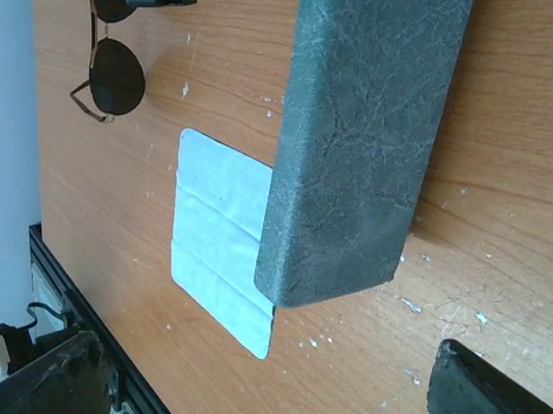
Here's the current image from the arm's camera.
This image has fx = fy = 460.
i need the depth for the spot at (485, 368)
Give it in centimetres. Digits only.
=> 7.9
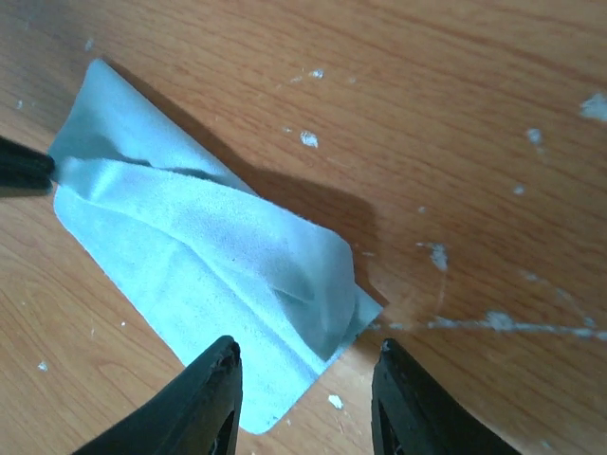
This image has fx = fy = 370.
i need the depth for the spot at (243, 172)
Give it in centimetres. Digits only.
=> 11.9
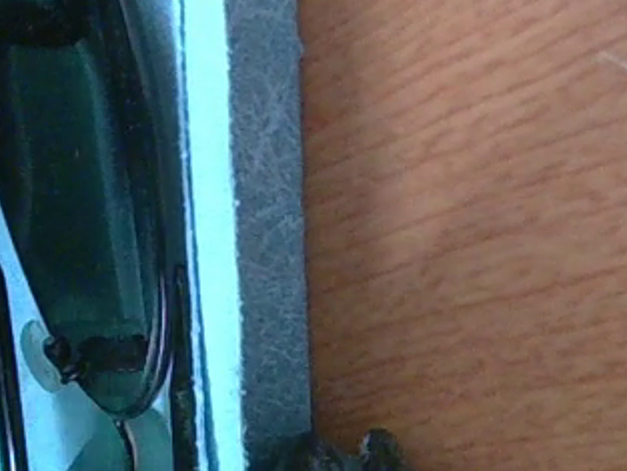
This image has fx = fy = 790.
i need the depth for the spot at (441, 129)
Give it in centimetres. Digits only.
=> 8.3
